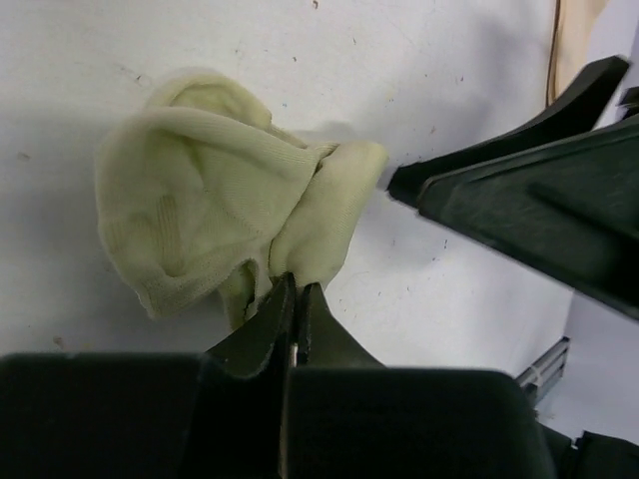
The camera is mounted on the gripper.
Question: Determine whether the surface at (228, 173) is positioned farther from the camera than the surface at (361, 286).
Answer: no

Question: Say whether the surface at (516, 370) sits closer to the lens than the surface at (276, 84) does.
Answer: no

Question: Given 8 cm, is the surface at (629, 201) nearer the camera than that?
Answer: no

Question: i need the depth for the surface at (137, 295)
I need it in centimetres. Round it.
Answer: 12

Question: Determine whether the surface at (451, 230) is located at a distance greater than 20 cm from the camera.
Answer: no

